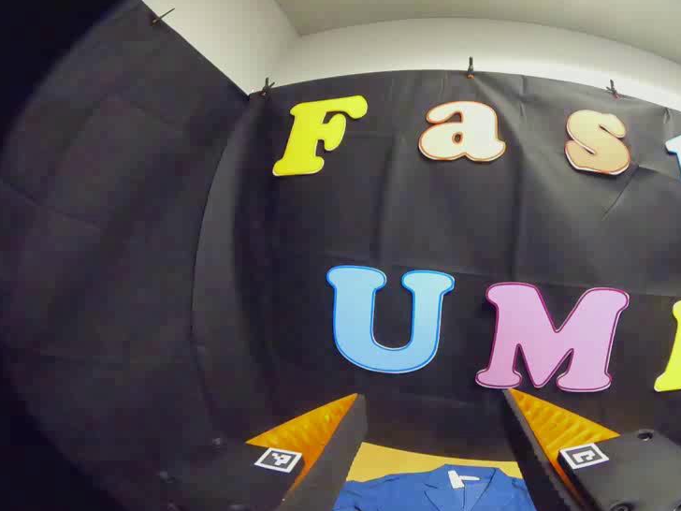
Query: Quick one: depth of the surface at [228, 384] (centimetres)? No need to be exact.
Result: 81 centimetres
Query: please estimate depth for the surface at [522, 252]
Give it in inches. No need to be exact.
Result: 24 inches
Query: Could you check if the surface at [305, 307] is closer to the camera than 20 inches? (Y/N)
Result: N
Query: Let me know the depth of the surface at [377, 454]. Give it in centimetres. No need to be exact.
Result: 66 centimetres
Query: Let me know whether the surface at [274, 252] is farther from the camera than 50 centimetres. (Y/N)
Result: Y
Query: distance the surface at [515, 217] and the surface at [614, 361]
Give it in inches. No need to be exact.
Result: 19 inches
